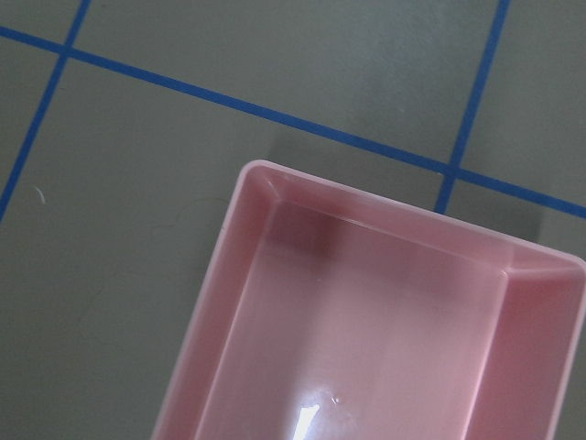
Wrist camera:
### Between the spot at pixel (287,393) and the spot at pixel (48,68), how much farther out is the latter?
The gap is 5.7 centimetres.

### quick check: the spot at pixel (244,202) or the spot at pixel (384,272) closer to cam?
I'd say the spot at pixel (244,202).

### Guess how far the spot at pixel (10,141) is from the lens.
It's roughly 42.7 centimetres from the lens.

